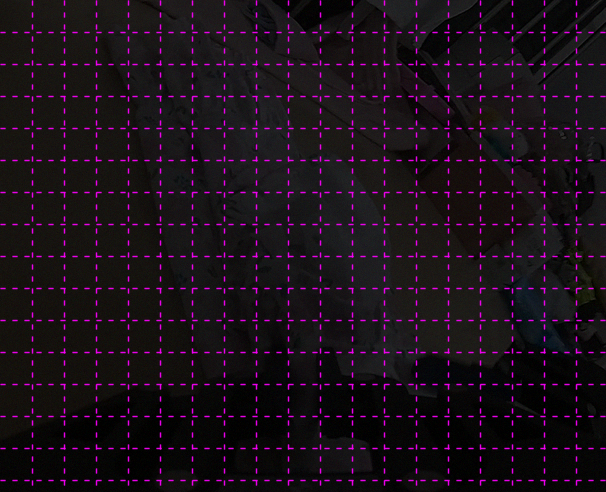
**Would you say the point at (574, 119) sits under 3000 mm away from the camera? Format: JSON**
{"value": true}

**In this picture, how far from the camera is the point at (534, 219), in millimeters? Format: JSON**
{"value_mm": 589}

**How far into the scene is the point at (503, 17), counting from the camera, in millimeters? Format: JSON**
{"value_mm": 933}

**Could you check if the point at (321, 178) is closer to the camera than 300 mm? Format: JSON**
{"value": true}

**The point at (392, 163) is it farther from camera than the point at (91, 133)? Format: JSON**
{"value": true}

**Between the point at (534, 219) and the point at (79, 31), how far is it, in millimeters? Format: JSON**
{"value_mm": 636}

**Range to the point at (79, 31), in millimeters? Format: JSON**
{"value_mm": 259}

